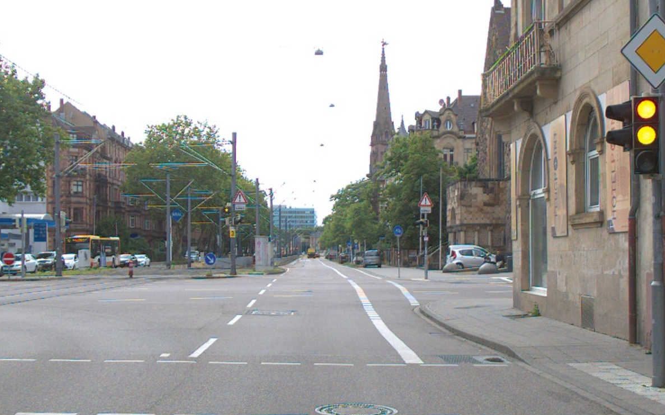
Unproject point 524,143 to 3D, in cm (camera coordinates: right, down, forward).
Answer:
(436, -140, 2069)

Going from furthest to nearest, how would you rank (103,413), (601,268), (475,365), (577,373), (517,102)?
(517,102) → (601,268) → (475,365) → (577,373) → (103,413)

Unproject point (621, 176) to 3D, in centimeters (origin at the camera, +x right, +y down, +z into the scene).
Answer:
(453, -46, 1427)

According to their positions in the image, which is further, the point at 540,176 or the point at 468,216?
the point at 468,216

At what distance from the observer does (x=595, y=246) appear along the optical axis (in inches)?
618

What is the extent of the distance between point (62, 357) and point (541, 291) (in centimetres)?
1116

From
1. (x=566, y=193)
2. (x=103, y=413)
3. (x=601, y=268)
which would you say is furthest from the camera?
(x=566, y=193)

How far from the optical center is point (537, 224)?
21141 mm

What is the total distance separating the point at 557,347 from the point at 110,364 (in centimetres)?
644

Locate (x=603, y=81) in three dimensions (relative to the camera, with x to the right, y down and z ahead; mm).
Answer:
(4528, -2001, 15295)

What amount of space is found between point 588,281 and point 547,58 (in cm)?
427

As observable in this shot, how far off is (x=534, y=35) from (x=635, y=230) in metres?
5.68

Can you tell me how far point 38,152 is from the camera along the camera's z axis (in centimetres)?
7652

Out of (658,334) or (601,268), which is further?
(601,268)

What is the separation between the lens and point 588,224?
16000mm

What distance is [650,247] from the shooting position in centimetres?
1318

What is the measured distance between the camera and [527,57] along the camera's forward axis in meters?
18.6

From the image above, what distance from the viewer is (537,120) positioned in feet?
64.3

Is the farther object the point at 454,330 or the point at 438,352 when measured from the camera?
the point at 454,330

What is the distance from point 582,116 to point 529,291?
5108mm

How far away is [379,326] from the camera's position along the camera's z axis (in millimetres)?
19368

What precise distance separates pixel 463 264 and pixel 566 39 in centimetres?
4744

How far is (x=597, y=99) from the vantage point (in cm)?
1553
